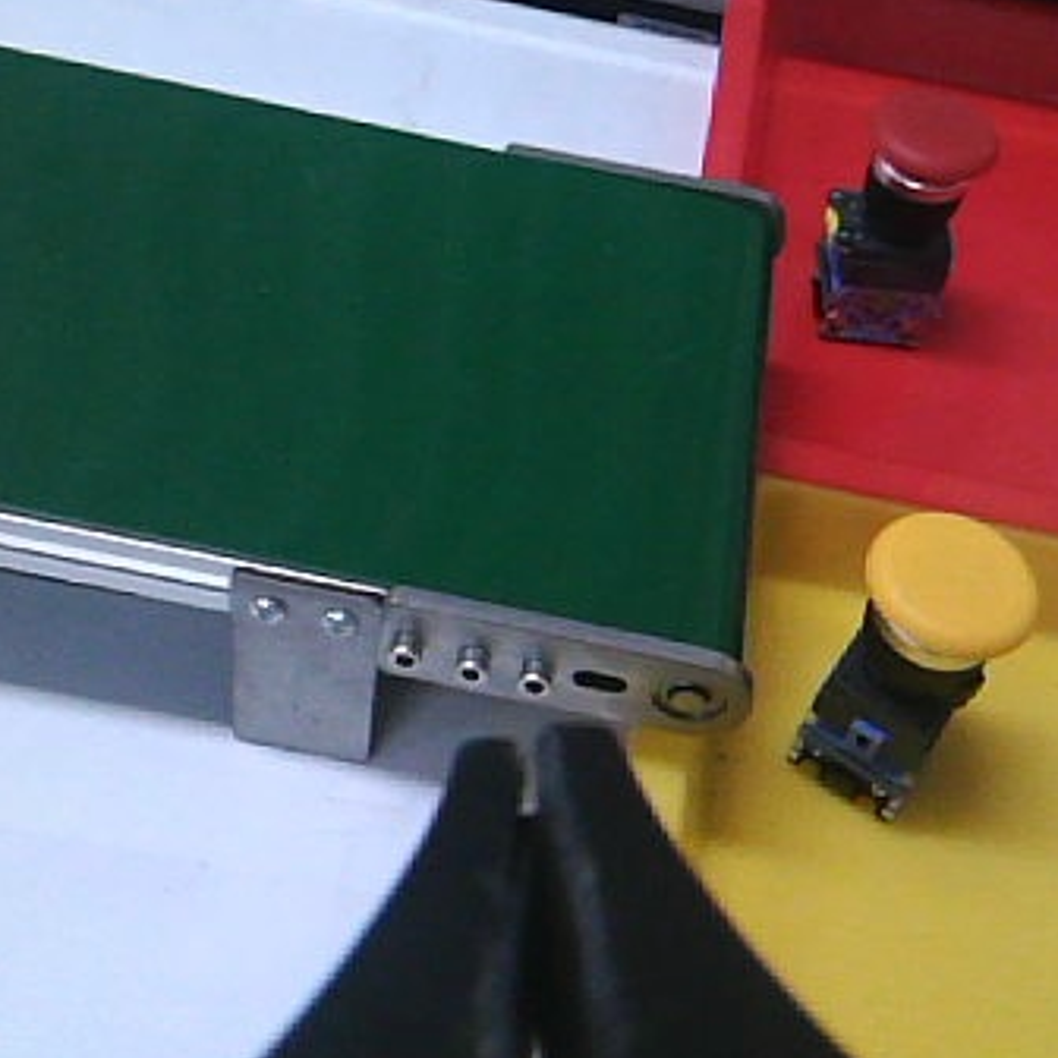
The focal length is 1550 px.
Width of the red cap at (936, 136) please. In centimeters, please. Roughly 3.5 centimeters.
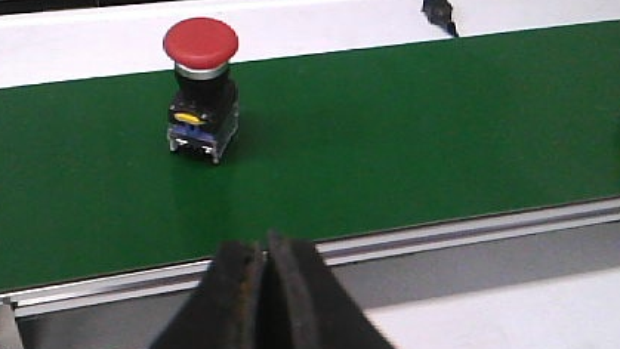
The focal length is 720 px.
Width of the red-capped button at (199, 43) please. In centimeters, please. Roughly 3.7 centimeters.
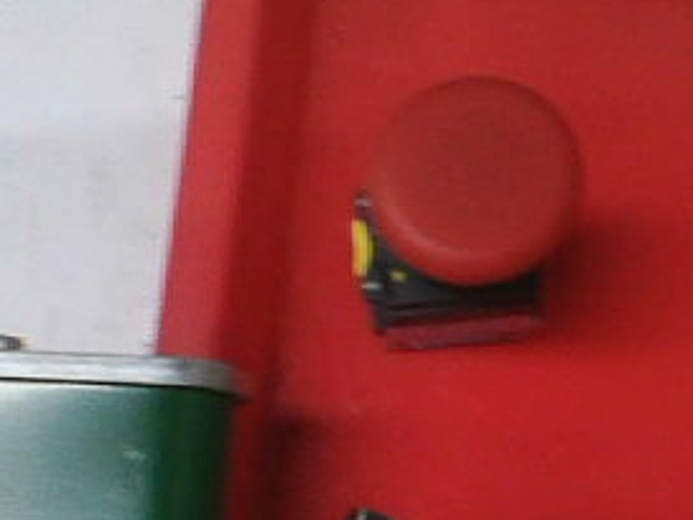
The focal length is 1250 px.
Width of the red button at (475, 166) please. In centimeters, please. Roughly 3.8 centimeters.
